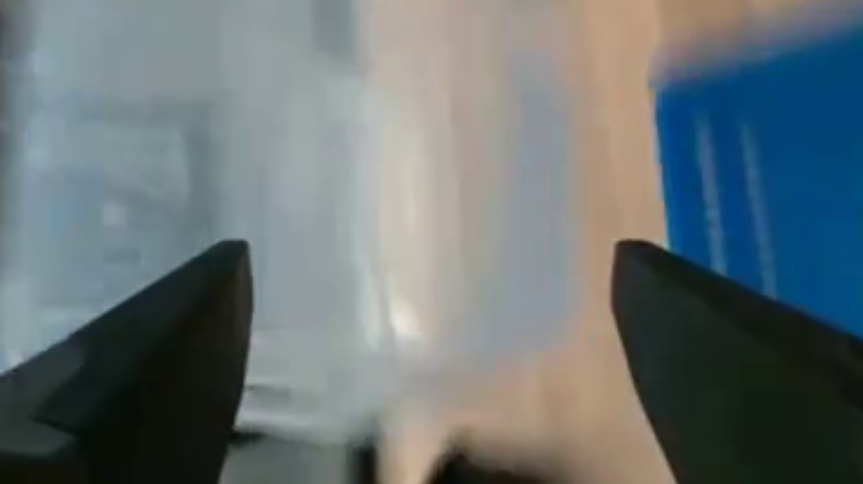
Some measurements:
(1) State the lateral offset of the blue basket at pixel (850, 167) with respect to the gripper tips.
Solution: 17.6 cm to the right.
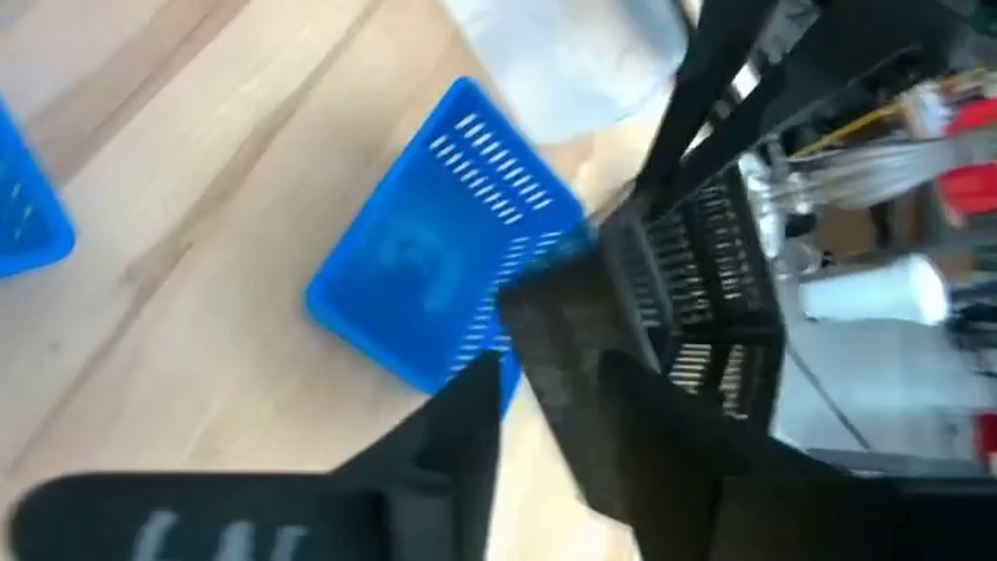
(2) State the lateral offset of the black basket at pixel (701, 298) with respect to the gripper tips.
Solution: 8.0 cm to the right.
